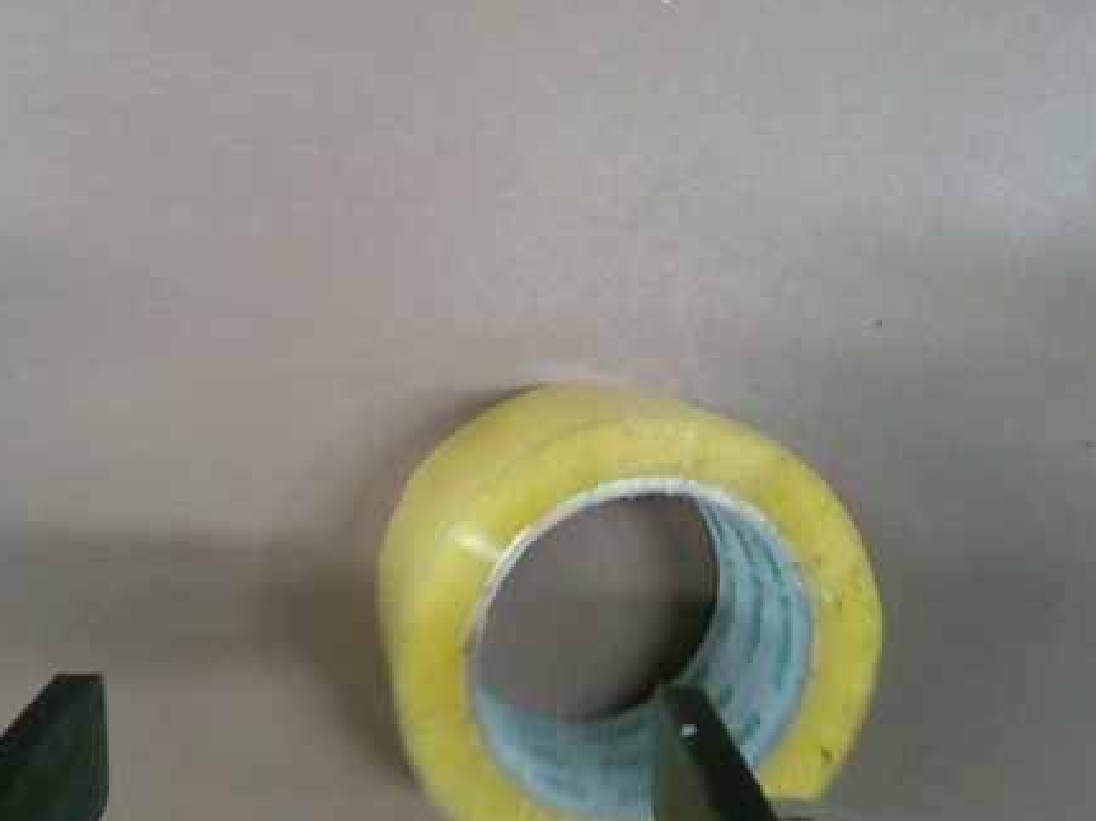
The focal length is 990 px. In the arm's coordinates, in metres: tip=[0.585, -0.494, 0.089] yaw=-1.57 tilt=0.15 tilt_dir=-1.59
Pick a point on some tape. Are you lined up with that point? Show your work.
Tape: pixel (545, 791)
Spot straight below the gripper: (351, 586)
Gap right in the picture ≈ 0.036 m
Gap up in the picture ≈ -0.030 m
Picture right, in the arm's axes = (cos(yaw), sin(yaw)) = (cos(-1.57), sin(-1.57)) = (0.001, -1.000)
Picture up, in the arm's axes = (-sin(yaw), cos(yaw)) = (1.000, 0.001)
Move = gap right × picture right + gap up × picture up = 0.036 × (0.001, -1.000) + (-0.030) × (1.000, 0.001) = (-0.030, -0.036) m
Goal = tip + move = (0.585, -0.494) + (-0.030, -0.036) = (0.555, -0.530) m
Distance to move = √((-0.030)² + (-0.036)²) = 0.047 m
Lined up (within 0.02 m)? 0.047 ≥ 0.02, so no
